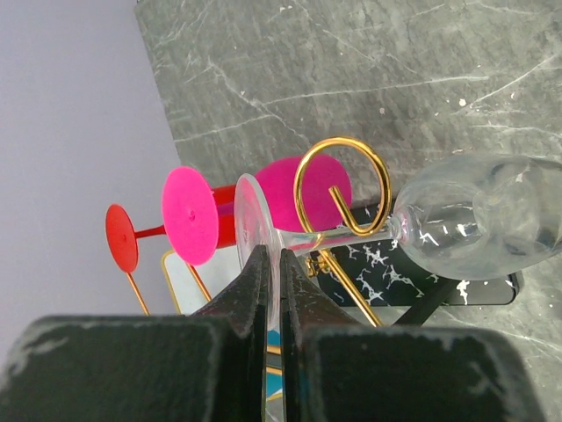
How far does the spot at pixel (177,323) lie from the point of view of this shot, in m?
About 0.035 m from the camera.
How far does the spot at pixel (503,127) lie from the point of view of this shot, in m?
About 0.351 m from the camera.
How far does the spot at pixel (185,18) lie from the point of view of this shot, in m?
About 0.665 m from the camera.
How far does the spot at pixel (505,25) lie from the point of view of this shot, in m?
About 0.334 m from the camera.
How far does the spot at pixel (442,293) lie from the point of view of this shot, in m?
About 0.267 m from the camera.
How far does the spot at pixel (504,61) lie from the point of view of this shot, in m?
About 0.340 m from the camera.
